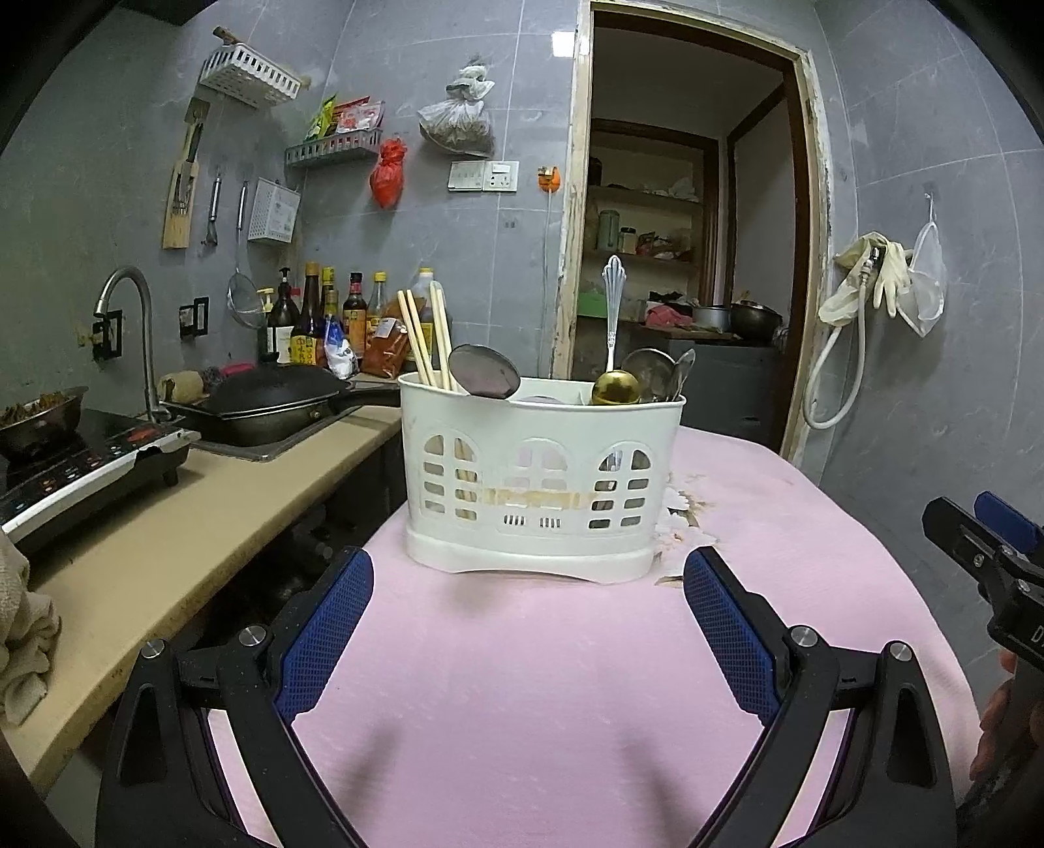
### Check whether the width of the white container at (520, 484) is under 80 millimetres.
A. Yes B. No
B.

### Which of the spoon at (480, 369) or the white container at (520, 484) is the shorter distance from the camera?
A. the spoon B. the white container
A.

